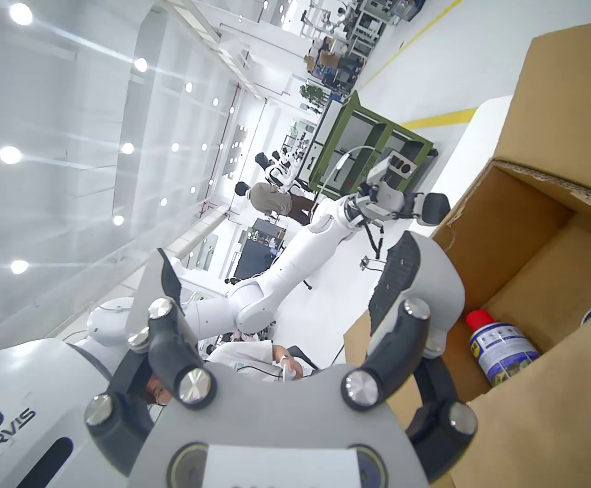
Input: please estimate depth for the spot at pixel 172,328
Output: roughly 7.3 cm
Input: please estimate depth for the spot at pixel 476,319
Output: roughly 27.4 cm
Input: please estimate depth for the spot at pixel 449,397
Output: roughly 6.5 cm
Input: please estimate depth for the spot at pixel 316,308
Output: roughly 245.6 cm
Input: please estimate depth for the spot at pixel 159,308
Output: roughly 8.0 cm
